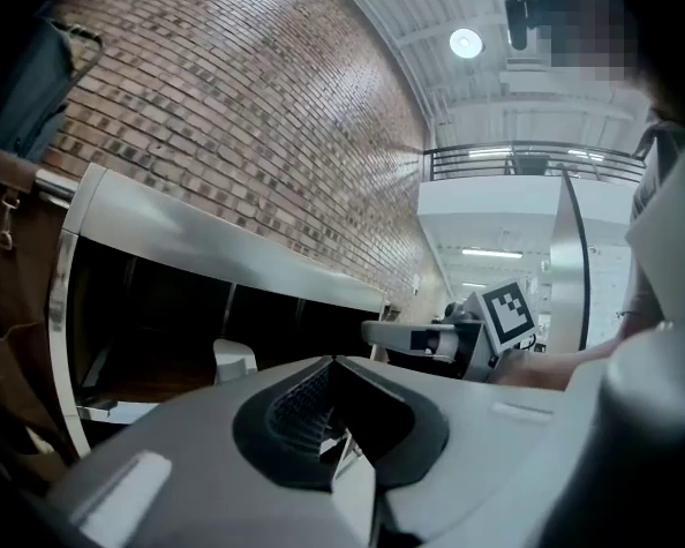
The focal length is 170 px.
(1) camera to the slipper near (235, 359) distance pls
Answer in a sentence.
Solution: The slipper near (235, 359) has a depth from the camera of 36 centimeters.
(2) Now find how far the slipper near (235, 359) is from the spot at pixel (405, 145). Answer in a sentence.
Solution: The direct distance between the spot at pixel (405, 145) and the slipper near (235, 359) works out to 289 centimeters.
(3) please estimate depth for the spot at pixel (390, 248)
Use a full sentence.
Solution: The camera's distance to the spot at pixel (390, 248) comes out to 184 centimeters.
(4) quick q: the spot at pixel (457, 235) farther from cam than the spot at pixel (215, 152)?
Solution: Yes.
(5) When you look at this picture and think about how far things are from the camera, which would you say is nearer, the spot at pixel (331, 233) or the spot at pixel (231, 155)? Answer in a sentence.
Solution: Of the spot at pixel (331, 233) and the spot at pixel (231, 155), the one in front from the camera's view is the spot at pixel (231, 155).
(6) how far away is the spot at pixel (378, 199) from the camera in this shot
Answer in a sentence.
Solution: The estimated depth of the spot at pixel (378, 199) from the camera is 157 centimeters.
